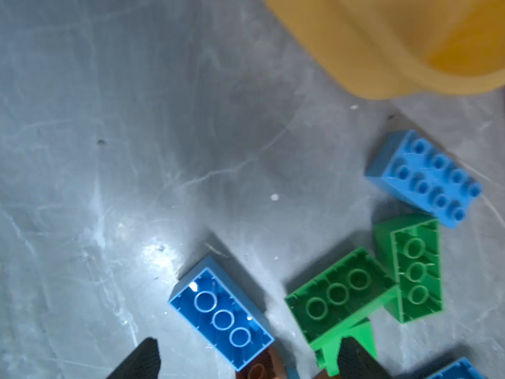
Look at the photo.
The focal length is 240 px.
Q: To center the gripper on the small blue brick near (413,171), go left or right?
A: Right.
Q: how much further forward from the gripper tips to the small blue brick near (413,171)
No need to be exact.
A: Approximately 8 cm.
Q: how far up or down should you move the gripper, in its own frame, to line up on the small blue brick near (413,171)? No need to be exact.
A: 5 cm up.
